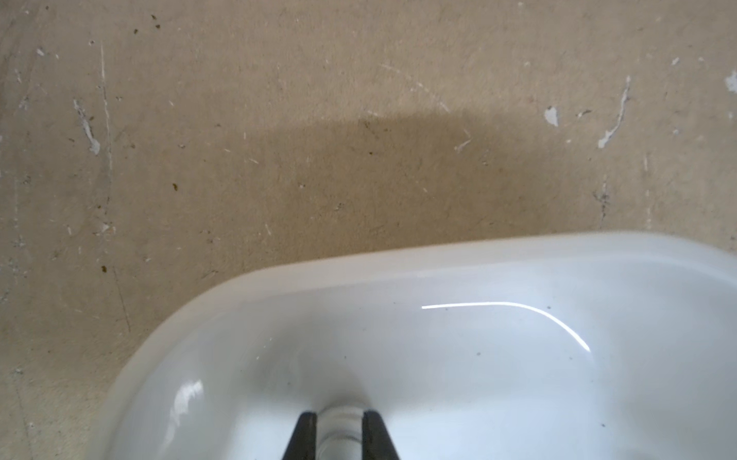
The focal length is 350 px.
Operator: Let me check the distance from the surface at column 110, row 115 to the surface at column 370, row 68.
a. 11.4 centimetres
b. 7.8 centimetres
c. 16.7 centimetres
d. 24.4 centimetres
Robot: a. 11.4 centimetres
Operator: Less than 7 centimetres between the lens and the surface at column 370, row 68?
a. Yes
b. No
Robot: b. No
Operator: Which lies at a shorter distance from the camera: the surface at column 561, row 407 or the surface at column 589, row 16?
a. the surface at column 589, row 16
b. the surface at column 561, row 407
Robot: b. the surface at column 561, row 407
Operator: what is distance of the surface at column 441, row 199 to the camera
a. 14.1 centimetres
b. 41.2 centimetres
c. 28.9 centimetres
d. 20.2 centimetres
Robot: a. 14.1 centimetres
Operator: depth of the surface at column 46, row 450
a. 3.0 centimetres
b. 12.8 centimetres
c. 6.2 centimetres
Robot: b. 12.8 centimetres
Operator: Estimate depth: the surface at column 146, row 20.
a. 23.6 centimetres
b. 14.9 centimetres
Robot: b. 14.9 centimetres
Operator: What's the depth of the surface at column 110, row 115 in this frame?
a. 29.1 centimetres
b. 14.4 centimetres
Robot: b. 14.4 centimetres
